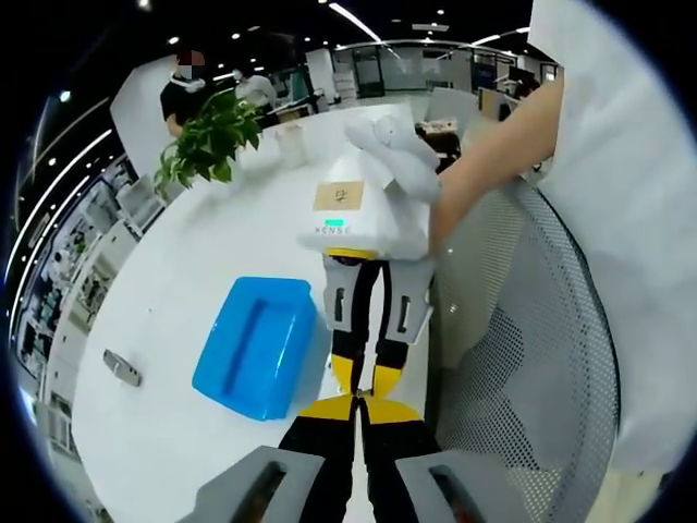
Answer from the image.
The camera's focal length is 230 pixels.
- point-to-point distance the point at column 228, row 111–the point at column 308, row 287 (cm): 59.7
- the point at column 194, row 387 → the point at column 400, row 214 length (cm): 28.1
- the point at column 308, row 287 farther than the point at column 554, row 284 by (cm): 11.1
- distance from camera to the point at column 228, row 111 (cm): 41.9
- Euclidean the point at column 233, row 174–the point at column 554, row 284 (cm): 82.9
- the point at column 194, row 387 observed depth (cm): 19.7
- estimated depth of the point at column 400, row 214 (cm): 10.3
